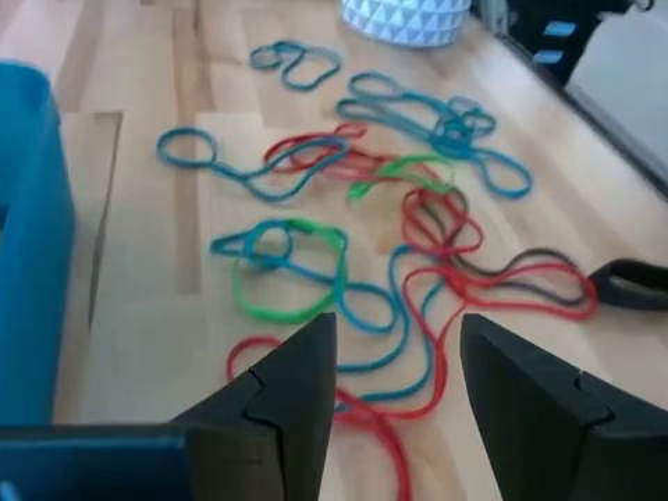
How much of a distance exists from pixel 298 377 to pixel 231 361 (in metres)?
0.122

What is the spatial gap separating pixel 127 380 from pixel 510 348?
5.84 inches

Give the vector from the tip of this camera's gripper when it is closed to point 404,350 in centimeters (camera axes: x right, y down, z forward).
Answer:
(1.5, 2.4, 9.0)

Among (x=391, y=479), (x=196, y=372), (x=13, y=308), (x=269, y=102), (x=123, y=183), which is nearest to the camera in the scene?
(x=13, y=308)

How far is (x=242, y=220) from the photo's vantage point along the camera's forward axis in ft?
0.797

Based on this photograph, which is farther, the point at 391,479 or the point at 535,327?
the point at 535,327

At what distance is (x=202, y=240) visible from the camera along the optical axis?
0.754 ft

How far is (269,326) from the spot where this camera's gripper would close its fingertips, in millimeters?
101

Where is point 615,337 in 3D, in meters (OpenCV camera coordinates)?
(0.142, 0.044, 0.217)

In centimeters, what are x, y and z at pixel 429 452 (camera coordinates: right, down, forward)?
(3.6, 7.7, 16.8)

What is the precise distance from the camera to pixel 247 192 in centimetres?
25.9

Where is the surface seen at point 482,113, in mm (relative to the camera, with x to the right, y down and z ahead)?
(120, -111, 358)

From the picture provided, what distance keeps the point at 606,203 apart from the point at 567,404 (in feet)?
0.934

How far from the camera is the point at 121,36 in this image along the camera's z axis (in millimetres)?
371

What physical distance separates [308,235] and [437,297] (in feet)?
0.243

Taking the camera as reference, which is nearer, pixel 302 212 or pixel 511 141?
pixel 302 212

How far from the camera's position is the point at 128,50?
0.356 m

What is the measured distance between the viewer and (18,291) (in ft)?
0.434

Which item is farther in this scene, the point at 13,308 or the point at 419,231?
the point at 419,231

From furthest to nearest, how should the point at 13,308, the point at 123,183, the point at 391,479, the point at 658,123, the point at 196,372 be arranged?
the point at 658,123
the point at 123,183
the point at 196,372
the point at 391,479
the point at 13,308

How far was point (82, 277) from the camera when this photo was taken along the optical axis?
0.674 feet

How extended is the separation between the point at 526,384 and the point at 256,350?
0.137 m

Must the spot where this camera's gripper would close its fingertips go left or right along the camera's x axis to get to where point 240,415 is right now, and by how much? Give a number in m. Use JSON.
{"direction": "left", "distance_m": 0.029}

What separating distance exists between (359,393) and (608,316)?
14.2 cm

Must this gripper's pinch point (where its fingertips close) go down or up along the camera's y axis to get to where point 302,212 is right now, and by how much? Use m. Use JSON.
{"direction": "up", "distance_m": 0.041}

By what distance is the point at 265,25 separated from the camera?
0.423m

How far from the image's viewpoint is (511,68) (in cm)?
43.4
